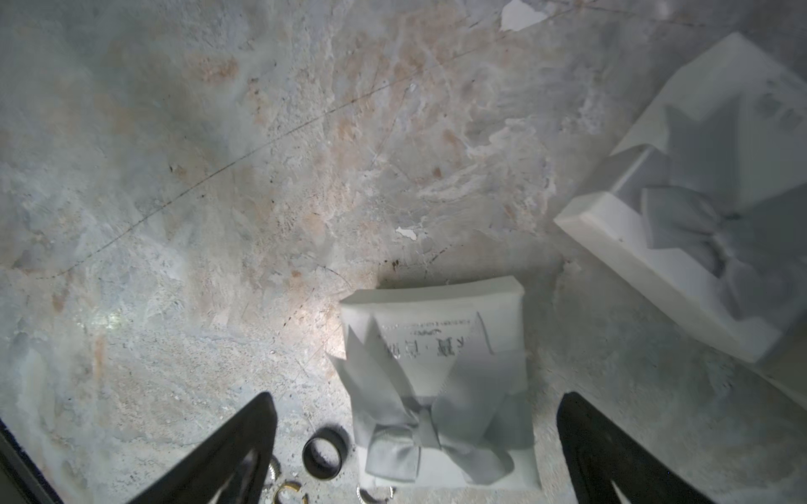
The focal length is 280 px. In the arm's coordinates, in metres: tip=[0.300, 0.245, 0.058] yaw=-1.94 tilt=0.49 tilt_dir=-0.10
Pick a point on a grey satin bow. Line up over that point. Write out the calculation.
Grey satin bow: pixel (447, 426)
Going straight down, the gripper lands at: (418, 385)
Error right in the picture ≈ 0.011 m
Error up in the picture ≈ -0.012 m
Picture right, in the arm's axes = (cos(yaw), sin(yaw)) = (cos(-1.94), sin(-1.94)) = (-0.361, -0.933)
Picture up, in the arm's axes = (-sin(yaw), cos(yaw)) = (0.933, -0.361)
Move = error right · picture right + error up · picture up = 0.011 · (-0.361, -0.933) + (-0.012) · (0.933, -0.361) = (-0.015, -0.006) m
Goal = tip + move = (0.300, 0.245) + (-0.015, -0.006) = (0.285, 0.239) m
Distance to move = √((-0.015)² + (-0.006)²) = 0.016 m
Lined up to begin with (within 0.02 m)? 0.016 < 0.02, so yes
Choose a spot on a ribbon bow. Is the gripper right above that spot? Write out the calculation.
Ribbon bow: pixel (687, 211)
Going straight down, the gripper lands at: (418, 385)
Error right in the picture ≈ 0.091 m
Error up in the picture ≈ 0.063 m
Picture right, in the arm's axes = (cos(yaw), sin(yaw)) = (cos(-1.94), sin(-1.94)) = (-0.361, -0.933)
Picture up, in the arm's axes = (-sin(yaw), cos(yaw)) = (0.933, -0.361)
Move = error right · picture right + error up · picture up = 0.091 · (-0.361, -0.933) + 0.063 · (0.933, -0.361) = (0.026, -0.108) m
Goal = tip + move = (0.300, 0.245) + (0.026, -0.108) = (0.326, 0.137) m
Distance to move = √(0.026² + (-0.108)²) = 0.111 m
Lined up (within 0.02 m)? 0.111 ≥ 0.02, so no
